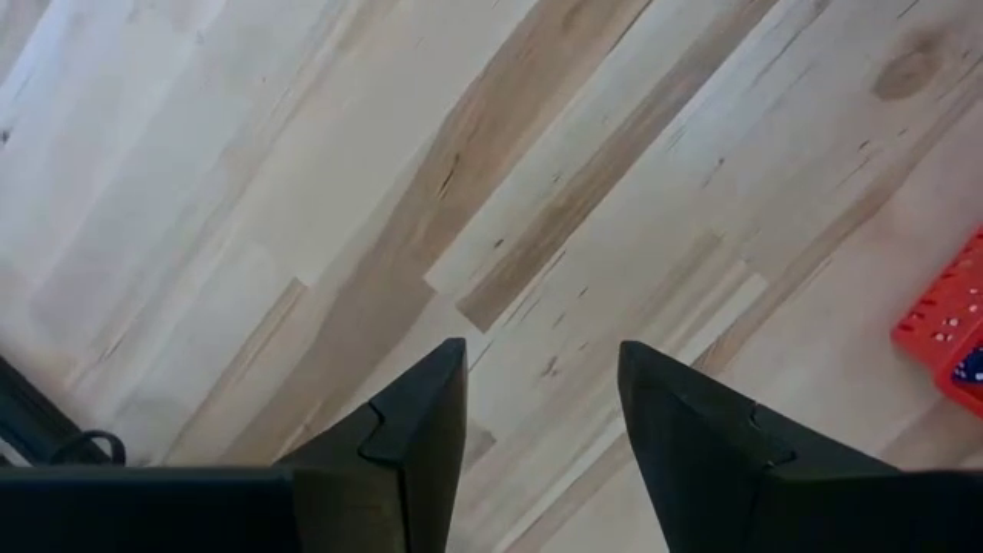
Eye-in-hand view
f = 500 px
Query: Tell me the sideways distance I'd have to cover to line up with the basket near x=949, y=314.
A: right by 6.9 in
B: left by 6.9 in
Result: A
Query: In the approach direction, what's the distance between the fingertips and the basket near x=949, y=314?
A: 7.7 in
B: 5.1 in
C: 3.4 in
Result: C
